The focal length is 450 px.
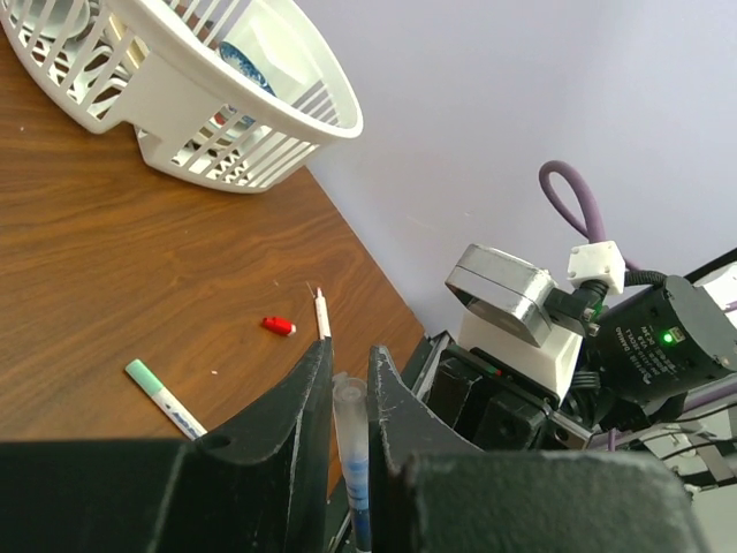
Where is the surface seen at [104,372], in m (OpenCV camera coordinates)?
(-0.201, 0.068, 0.329)

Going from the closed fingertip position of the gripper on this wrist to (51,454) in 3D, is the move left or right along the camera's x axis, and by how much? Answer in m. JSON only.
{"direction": "left", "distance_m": 0.017}

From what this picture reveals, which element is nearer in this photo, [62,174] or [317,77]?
[62,174]

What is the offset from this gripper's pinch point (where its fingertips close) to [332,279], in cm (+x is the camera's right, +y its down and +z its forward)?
(-5.5, -2.6, 50.5)

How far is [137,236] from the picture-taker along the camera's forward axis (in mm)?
421

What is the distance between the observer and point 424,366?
2.405ft

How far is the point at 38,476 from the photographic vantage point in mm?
32

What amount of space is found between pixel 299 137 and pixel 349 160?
1.150 feet

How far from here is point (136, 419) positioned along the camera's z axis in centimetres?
33.0

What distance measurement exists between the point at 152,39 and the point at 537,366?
0.38 meters

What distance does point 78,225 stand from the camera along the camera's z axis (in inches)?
14.91

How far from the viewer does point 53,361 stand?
1.006ft

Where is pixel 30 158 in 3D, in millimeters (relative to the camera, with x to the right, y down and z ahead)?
(-293, -103, 377)

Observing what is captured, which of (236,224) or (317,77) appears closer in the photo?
(236,224)

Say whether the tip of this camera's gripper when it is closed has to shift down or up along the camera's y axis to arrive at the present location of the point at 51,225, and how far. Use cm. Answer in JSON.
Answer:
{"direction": "up", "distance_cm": 6.9}

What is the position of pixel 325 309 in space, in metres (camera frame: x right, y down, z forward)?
(-0.066, 0.038, 0.587)

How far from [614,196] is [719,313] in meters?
0.51

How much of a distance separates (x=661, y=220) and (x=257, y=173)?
1.957 ft

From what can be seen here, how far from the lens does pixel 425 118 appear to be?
0.76 meters

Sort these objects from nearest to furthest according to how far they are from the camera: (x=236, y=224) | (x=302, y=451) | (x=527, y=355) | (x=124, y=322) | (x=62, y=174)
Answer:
1. (x=302, y=451)
2. (x=527, y=355)
3. (x=124, y=322)
4. (x=62, y=174)
5. (x=236, y=224)

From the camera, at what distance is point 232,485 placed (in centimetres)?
4.3

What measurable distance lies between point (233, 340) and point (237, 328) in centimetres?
1.7

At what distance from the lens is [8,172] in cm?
35.6

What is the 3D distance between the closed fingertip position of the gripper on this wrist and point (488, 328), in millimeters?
104

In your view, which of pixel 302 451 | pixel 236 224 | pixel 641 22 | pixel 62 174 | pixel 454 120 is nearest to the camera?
pixel 302 451

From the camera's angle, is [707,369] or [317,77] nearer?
[707,369]

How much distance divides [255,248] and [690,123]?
0.63m
